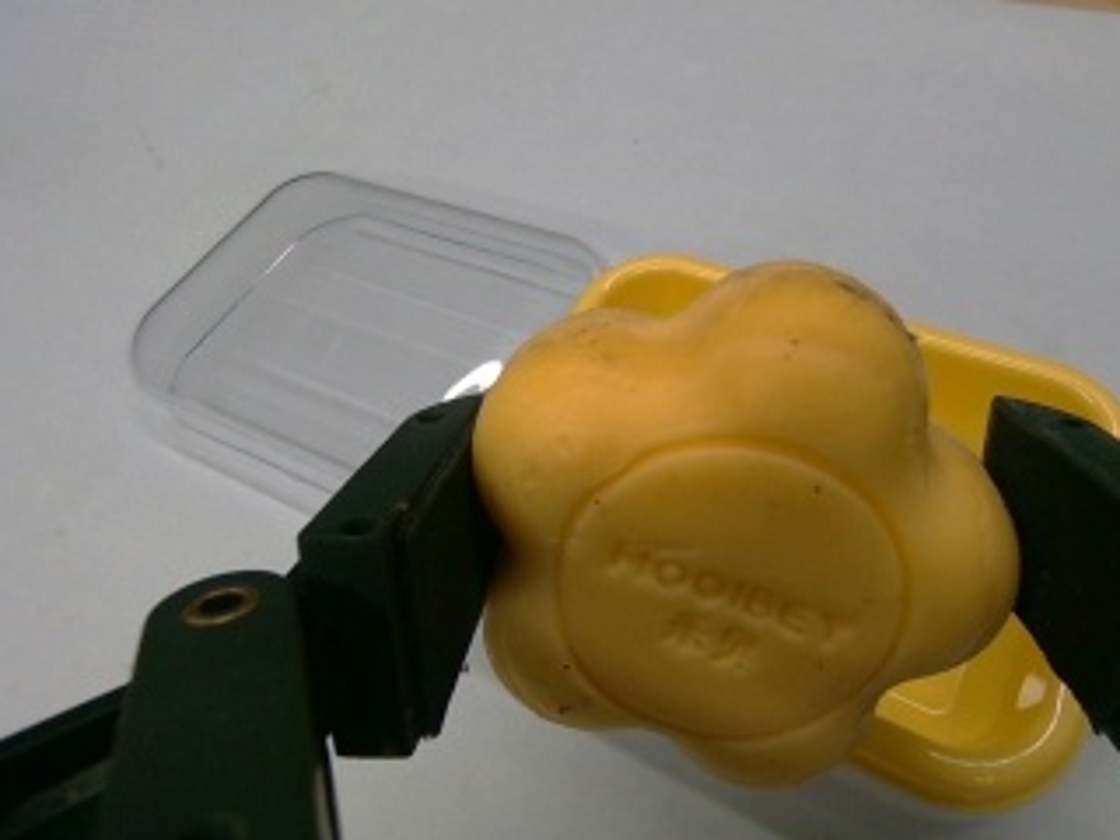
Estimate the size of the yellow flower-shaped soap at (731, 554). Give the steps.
Physical span ≈ 5.3 cm
Opposite edges: (598, 313), (842, 755)
Span in pixels = sqrt((842 - 598)^2 + (755 - 313)^2) = 505 px
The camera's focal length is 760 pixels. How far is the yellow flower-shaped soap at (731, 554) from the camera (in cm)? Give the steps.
Depth = focal length * physical span / span in pixels = 760 * 5.3 / 505 = 8.0 cm
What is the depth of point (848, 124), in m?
0.27
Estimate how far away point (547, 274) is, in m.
0.24
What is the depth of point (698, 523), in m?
0.07
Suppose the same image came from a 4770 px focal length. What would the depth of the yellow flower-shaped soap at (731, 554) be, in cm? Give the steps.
Depth = focal length * physical span / span in pixels = 4770 * 5.3 / 505 = 50.1 cm
